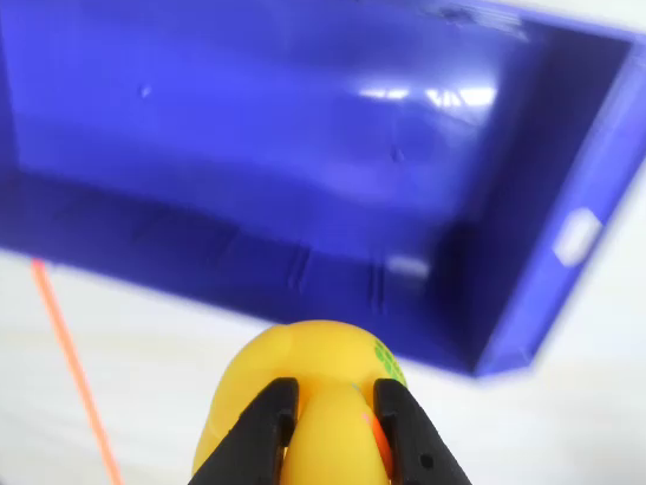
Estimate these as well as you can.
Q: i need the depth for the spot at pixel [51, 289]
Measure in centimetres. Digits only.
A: 24.6
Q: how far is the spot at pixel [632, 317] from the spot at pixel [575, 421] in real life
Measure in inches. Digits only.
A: 2.5
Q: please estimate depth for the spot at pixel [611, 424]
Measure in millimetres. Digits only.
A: 222
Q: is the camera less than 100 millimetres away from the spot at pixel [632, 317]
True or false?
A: false
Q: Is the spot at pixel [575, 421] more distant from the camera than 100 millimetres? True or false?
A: true
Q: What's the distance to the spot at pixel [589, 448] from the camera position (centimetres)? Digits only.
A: 22.6
